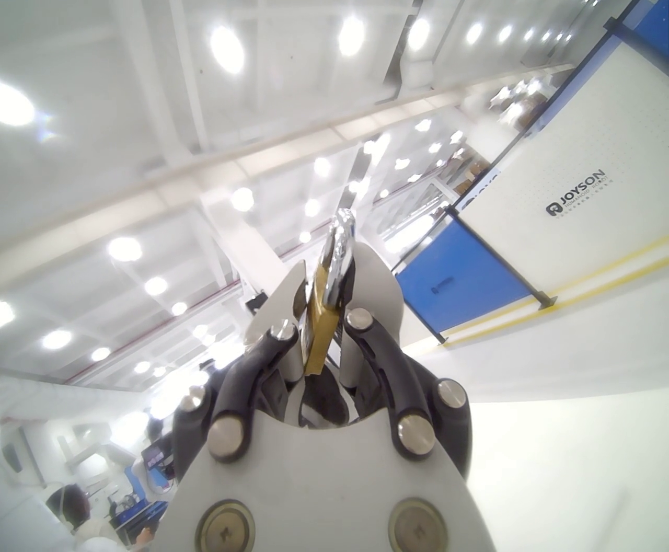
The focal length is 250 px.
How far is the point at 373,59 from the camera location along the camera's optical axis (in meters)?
3.42

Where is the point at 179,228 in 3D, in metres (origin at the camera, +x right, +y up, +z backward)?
(-1.961, 0.502, -3.323)

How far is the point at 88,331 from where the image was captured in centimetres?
370.8

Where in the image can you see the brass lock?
(319,324)

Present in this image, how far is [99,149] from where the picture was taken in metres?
2.30

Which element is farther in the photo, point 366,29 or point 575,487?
point 366,29

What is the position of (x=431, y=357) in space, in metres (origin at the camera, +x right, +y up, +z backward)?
(1.351, -1.175, -3.183)

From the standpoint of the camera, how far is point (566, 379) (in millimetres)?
1253

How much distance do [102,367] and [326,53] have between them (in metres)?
6.23

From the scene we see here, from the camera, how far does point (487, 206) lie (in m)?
2.03

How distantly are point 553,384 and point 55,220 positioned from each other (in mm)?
4057

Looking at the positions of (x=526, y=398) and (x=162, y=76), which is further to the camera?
(x=162, y=76)

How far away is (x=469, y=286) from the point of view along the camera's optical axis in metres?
2.61

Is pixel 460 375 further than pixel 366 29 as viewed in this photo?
No

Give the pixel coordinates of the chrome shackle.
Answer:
(341, 246)

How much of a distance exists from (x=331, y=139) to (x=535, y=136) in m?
2.35

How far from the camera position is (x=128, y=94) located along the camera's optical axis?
7.017ft

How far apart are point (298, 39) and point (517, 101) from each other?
540.0cm

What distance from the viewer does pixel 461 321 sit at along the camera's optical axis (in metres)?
2.94
